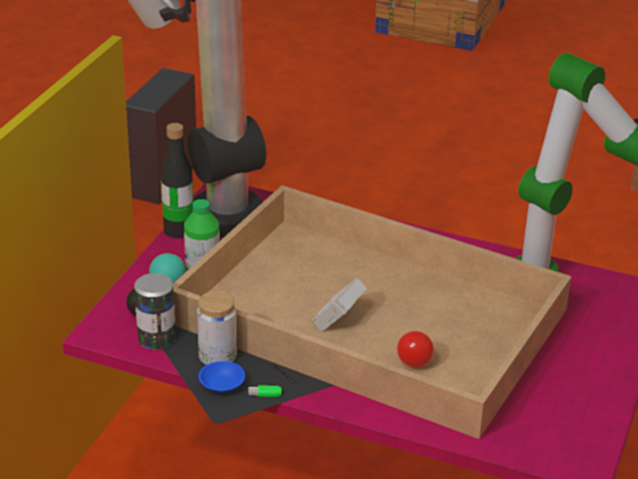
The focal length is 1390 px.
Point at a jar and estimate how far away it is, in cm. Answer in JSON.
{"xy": [216, 327], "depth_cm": 231.3}
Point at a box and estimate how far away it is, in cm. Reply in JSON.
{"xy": [339, 304], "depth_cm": 240.5}
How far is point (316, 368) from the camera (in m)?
2.338
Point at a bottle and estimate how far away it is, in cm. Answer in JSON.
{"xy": [175, 184], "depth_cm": 262.0}
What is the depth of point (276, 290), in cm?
254.9
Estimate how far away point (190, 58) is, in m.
4.694
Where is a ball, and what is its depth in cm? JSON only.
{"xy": [168, 266], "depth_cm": 250.9}
